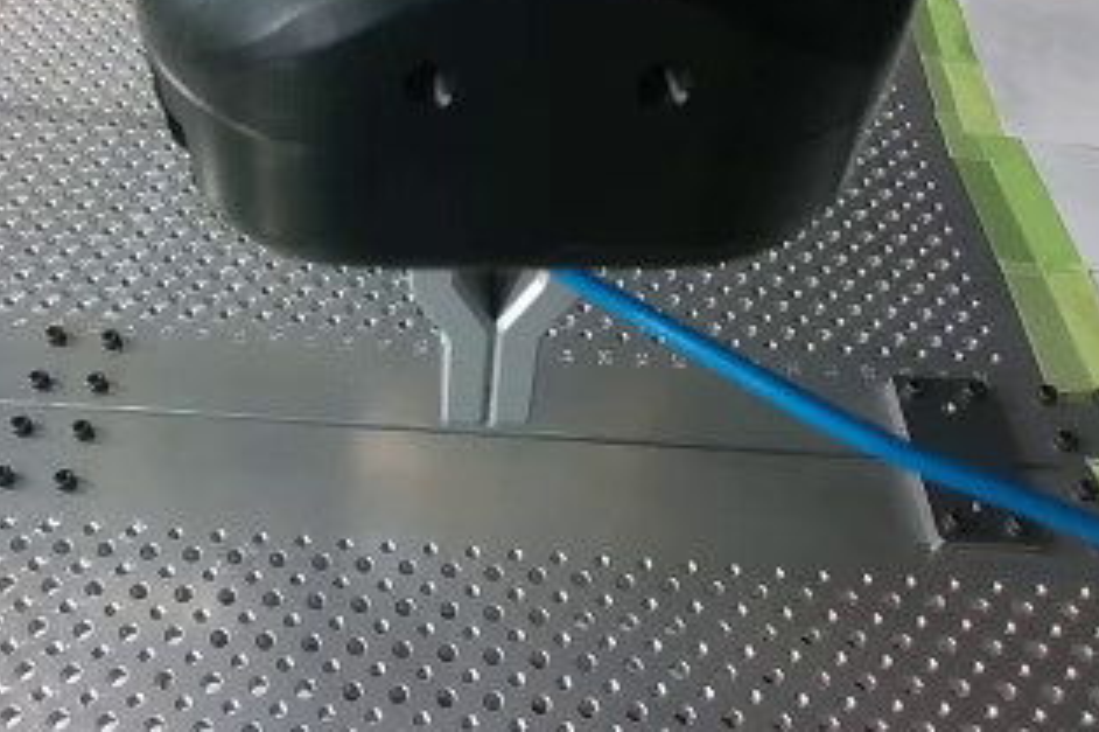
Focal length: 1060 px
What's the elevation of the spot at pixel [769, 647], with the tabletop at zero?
around 0 mm
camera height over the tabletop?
around 439 mm
